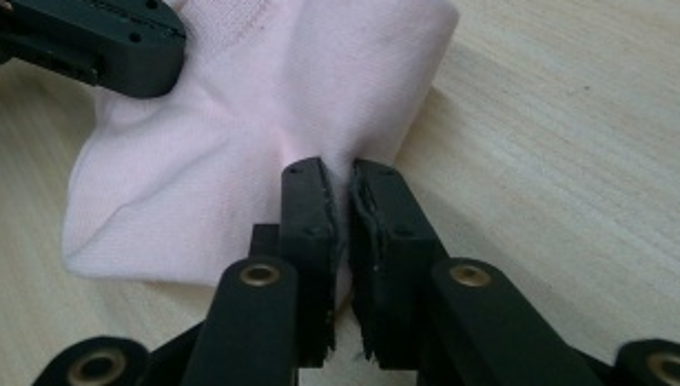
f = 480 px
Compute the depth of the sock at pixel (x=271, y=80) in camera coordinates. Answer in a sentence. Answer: Measured from the camera, the sock at pixel (x=271, y=80) is 98 mm away.
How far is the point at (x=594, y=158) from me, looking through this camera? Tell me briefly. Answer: The point at (x=594, y=158) is at a depth of 110 mm.
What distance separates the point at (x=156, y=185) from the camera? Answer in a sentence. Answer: The range from the camera to the point at (x=156, y=185) is 98 mm.
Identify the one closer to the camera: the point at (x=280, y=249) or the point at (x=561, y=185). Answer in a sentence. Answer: In the depth comparison of the point at (x=280, y=249) and the point at (x=561, y=185), the closer one is the point at (x=280, y=249).
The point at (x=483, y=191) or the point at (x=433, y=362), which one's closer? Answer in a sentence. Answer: Of the two, the point at (x=433, y=362) and the point at (x=483, y=191), the one nearest the camera is the point at (x=433, y=362).
